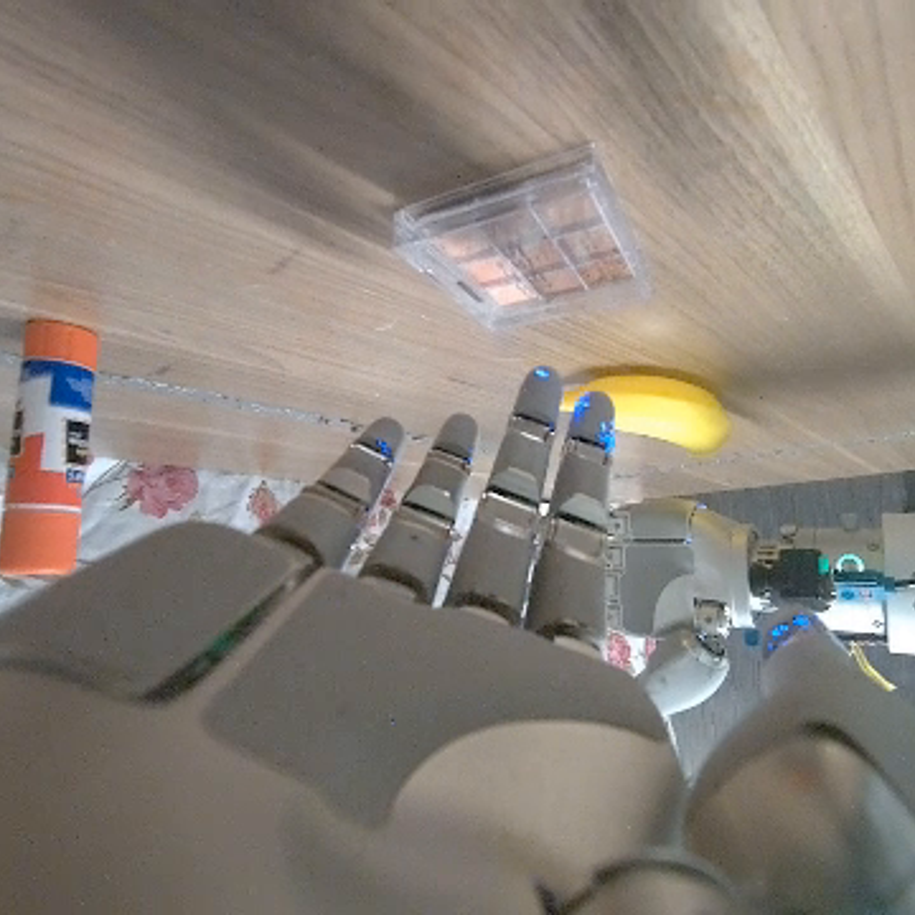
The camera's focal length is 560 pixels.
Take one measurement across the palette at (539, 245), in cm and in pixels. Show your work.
Actual size ≈ 7.1 cm
Opposite edges: (436, 281), (621, 218)
Apparent size = √((621 - 436)² + (281 - 218)²) = 195 px
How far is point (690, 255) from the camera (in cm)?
21.0
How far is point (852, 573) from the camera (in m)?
0.307
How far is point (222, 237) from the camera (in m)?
0.193
